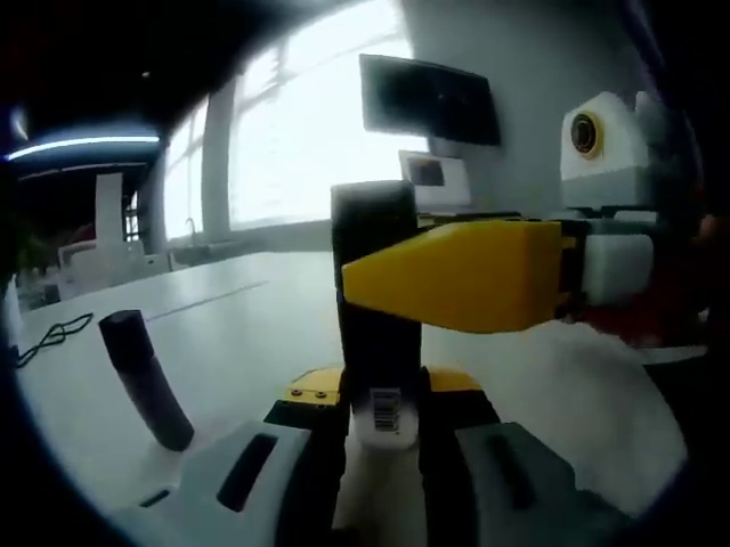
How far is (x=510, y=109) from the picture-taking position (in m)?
0.84

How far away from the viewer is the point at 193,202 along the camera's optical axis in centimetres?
223.5

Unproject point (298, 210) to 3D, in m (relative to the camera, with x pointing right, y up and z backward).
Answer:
(-0.492, 0.351, -1.547)

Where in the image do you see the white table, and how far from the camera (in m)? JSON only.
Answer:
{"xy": [228, 331], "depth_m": 0.242}

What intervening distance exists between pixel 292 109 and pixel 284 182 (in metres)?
0.57

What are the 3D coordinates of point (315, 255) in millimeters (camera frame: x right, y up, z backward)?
(-207, 24, -875)

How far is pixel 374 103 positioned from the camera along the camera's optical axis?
2.450ft

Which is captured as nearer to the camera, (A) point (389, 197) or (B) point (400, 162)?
(A) point (389, 197)

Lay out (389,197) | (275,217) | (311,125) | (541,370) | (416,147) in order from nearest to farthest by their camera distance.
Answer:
(389,197), (541,370), (416,147), (311,125), (275,217)

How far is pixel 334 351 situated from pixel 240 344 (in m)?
0.10

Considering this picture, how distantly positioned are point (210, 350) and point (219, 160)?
2.45m

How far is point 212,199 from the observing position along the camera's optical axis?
2018 millimetres

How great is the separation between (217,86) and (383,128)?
275.1 centimetres

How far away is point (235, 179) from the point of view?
1811 mm

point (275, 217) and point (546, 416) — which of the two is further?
point (275, 217)

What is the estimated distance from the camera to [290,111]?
146.4cm

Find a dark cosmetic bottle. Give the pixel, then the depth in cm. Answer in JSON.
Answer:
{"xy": [382, 353], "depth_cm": 8.9}

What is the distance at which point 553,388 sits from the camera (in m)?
0.11

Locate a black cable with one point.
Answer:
(51, 336)

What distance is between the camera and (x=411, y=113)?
78.2cm

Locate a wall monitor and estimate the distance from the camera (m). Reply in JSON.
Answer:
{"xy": [428, 100], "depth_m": 0.780}
